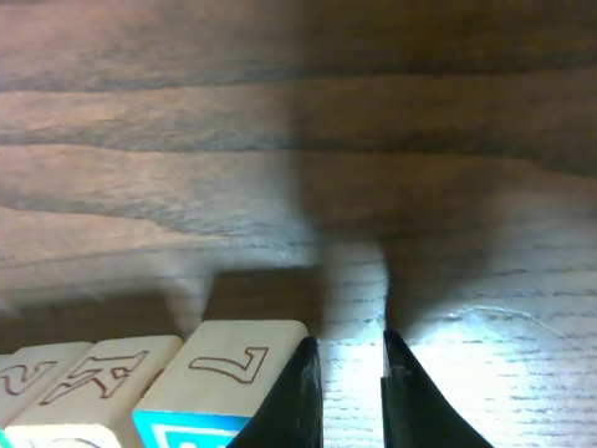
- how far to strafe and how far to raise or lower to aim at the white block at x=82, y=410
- Translate 0.057 m left and 0.004 m down.
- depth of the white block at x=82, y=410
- Estimated at 0.090 m.
